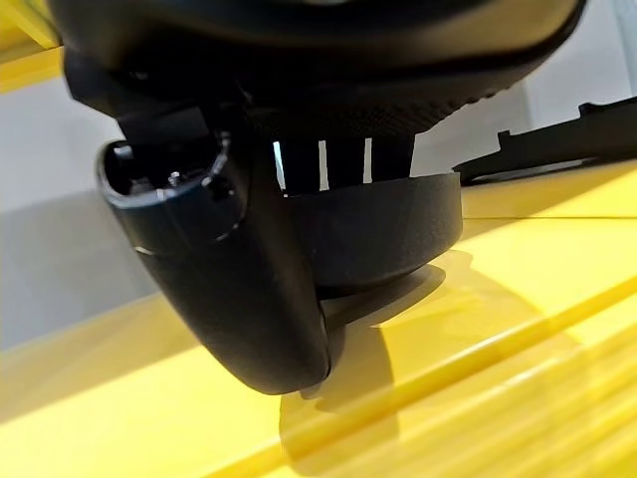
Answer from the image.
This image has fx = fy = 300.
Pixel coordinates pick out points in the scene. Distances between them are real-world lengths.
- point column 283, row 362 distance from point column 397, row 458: 32 mm.
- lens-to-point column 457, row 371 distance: 70 mm.
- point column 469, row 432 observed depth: 62 mm.
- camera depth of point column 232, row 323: 59 mm.
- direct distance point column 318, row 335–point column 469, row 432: 38 mm.
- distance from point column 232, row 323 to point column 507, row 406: 61 mm.
